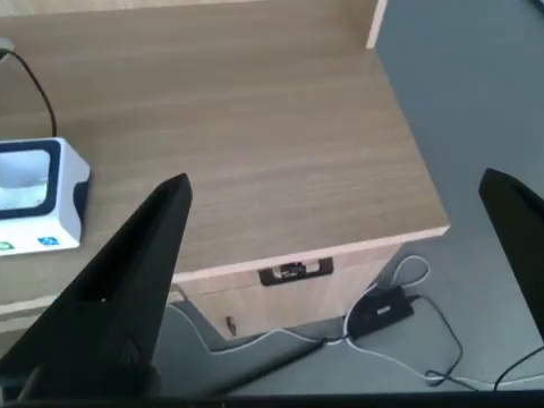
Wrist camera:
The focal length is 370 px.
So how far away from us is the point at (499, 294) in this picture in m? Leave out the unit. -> 1.176
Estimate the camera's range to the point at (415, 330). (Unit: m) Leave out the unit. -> 1.128
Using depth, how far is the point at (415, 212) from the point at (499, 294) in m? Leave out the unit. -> 0.954
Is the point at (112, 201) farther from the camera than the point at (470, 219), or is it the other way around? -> point at (470, 219)
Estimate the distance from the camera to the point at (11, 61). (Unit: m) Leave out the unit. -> 0.581
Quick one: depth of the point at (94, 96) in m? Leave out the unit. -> 0.551
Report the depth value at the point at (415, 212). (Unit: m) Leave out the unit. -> 0.470
